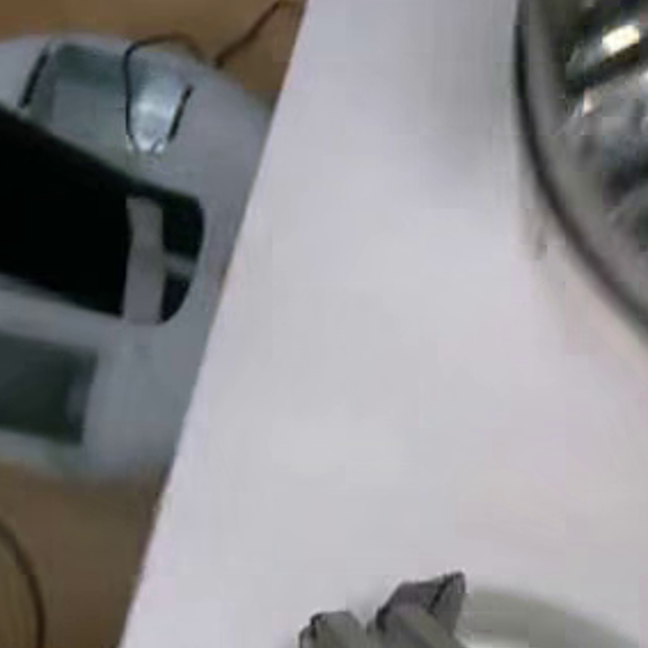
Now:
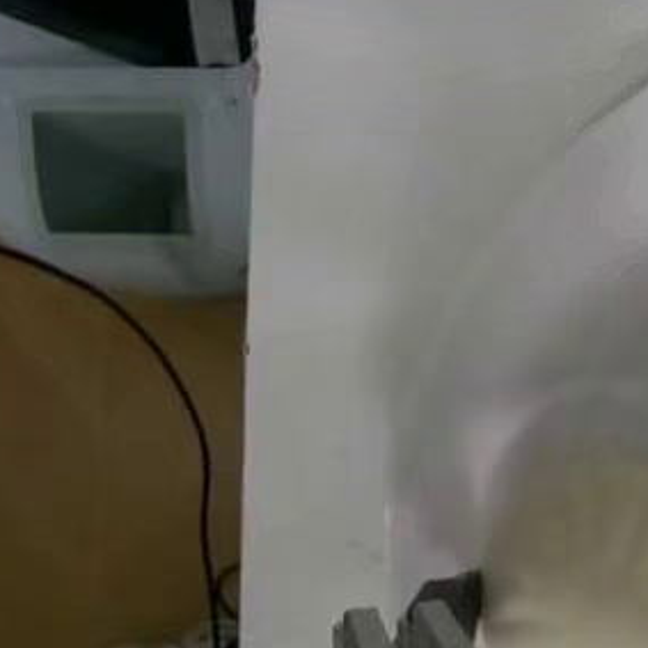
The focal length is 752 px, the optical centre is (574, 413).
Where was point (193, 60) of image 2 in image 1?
[119, 313]
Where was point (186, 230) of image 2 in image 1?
[76, 439]
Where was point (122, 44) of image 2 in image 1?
[62, 297]
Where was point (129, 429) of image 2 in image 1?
out of view
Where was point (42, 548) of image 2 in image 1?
out of view
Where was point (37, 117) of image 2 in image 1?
out of view
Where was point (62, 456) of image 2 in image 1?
out of view
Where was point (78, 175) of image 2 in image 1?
out of view
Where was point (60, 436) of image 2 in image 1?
out of view
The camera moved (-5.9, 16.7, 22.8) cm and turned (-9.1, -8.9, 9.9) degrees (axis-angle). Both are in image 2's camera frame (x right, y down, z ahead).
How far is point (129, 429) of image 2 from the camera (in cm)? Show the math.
Match in image 1: out of view, so can't triangulate
Depth ≈ 105.4 cm
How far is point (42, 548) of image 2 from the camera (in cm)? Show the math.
Match in image 1: out of view, so can't triangulate
Depth ≈ 107.6 cm
